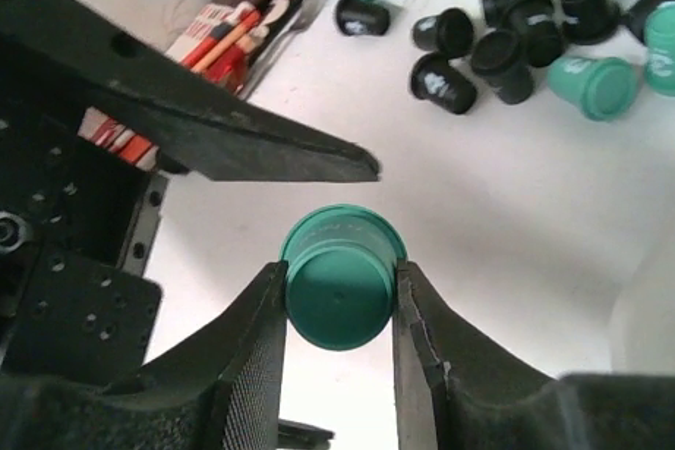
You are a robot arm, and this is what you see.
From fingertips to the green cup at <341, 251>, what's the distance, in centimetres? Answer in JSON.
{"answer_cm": 2.1}
